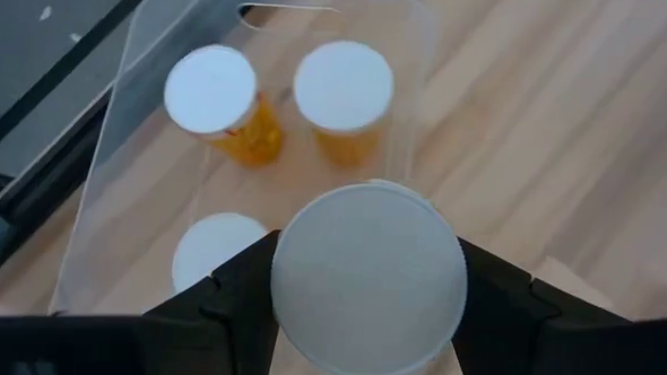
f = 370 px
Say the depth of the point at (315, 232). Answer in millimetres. From the lens, the point at (315, 232) is about 82 millimetres away.
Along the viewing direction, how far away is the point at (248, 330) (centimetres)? The estimated depth of the point at (248, 330) from the camera is 7.0 centimetres.
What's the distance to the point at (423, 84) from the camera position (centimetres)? In camera coordinates, the point at (423, 84) has a depth of 23.5 centimetres.
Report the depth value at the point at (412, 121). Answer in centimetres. The point at (412, 121) lies at roughly 23.0 centimetres from the camera.
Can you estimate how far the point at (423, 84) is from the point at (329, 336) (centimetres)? The actual distance between the point at (329, 336) and the point at (423, 84) is close to 19.4 centimetres.
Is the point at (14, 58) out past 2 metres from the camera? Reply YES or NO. NO
